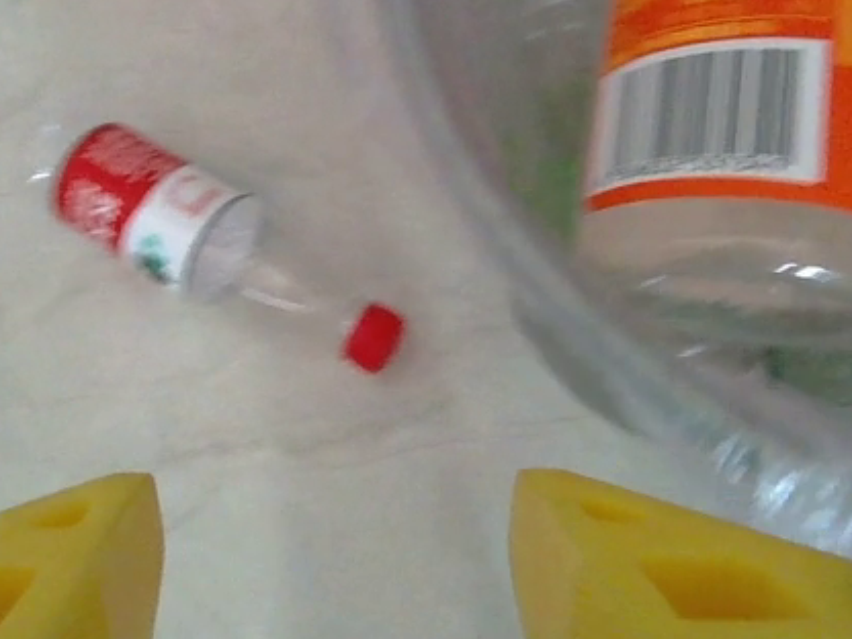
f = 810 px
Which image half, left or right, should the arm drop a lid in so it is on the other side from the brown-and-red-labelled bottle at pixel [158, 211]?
Right
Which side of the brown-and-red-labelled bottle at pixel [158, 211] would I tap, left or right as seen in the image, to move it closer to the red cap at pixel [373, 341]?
Left
